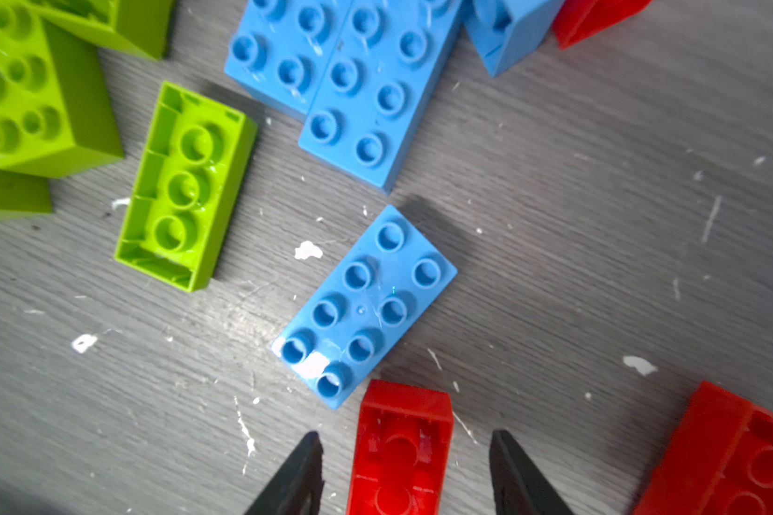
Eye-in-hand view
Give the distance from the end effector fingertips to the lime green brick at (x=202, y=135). 12.4 cm.
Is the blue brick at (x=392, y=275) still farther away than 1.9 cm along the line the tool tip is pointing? Yes.
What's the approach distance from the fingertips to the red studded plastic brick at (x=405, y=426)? 1.2 cm.
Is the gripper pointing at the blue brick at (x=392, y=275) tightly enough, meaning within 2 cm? No.
